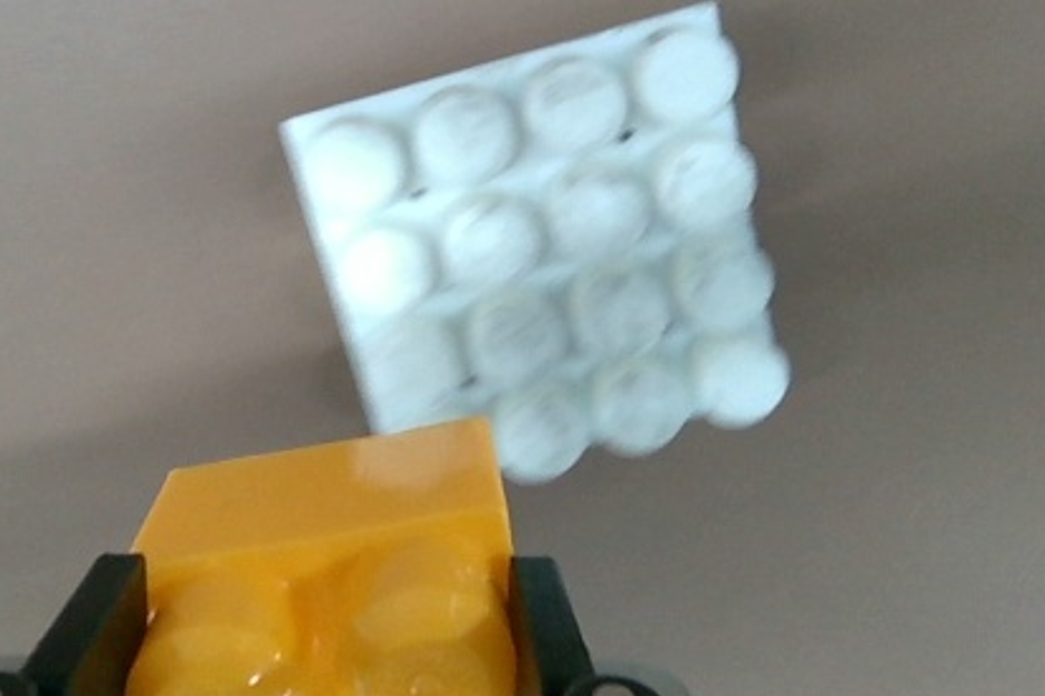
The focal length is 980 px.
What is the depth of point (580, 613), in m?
0.341
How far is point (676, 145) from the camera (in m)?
0.277
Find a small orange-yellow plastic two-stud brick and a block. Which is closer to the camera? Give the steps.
Small orange-yellow plastic two-stud brick: at (332, 575), depth ≈ 15.5 cm
Block: at (545, 261), depth ≈ 28.1 cm
Comparison: 15.5 < 28.1
Closer to the camera: small orange-yellow plastic two-stud brick
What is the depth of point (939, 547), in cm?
34.3
